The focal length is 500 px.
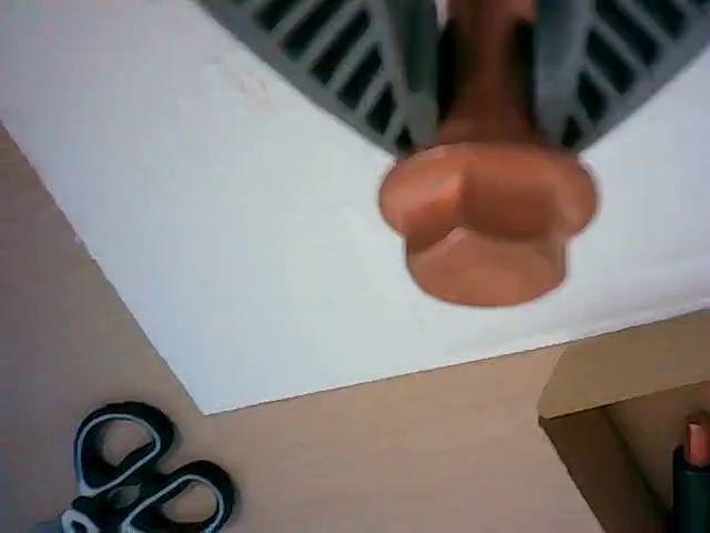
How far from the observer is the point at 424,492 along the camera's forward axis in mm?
287

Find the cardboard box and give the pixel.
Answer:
(632, 372)

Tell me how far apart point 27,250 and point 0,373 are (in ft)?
0.226

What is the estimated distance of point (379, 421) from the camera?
0.282 meters

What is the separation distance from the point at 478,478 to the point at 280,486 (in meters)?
0.113

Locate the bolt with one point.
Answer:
(486, 221)

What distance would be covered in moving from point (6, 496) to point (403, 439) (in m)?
0.210

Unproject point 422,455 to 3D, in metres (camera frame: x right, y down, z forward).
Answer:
(0.038, 0.106, 0.283)

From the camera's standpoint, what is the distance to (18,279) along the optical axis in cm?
28.4

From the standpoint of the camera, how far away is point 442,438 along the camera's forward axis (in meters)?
0.280

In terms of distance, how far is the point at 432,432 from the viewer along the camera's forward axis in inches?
11.01

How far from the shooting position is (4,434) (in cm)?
26.4

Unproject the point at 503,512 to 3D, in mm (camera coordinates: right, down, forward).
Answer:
(83, 138, 283)

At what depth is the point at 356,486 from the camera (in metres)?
0.289

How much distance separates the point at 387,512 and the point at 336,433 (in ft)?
0.180

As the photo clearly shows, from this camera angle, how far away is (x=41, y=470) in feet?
0.866
